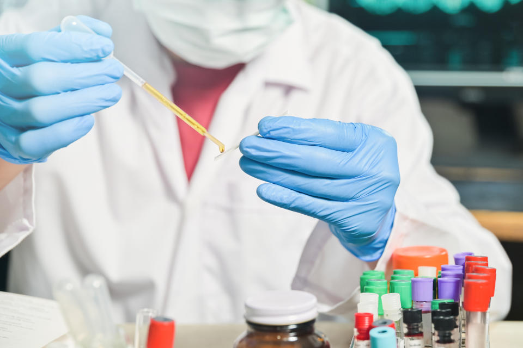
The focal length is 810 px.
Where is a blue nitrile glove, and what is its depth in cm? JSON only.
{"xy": [329, 176], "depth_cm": 69.9}
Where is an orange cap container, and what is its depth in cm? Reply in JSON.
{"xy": [419, 258], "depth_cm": 67.7}
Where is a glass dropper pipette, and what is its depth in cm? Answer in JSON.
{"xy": [143, 84], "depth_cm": 70.5}
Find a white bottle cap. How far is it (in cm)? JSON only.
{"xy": [281, 308], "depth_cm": 56.1}
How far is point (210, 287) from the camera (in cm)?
93.8
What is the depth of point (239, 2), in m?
0.90
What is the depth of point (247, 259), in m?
0.94
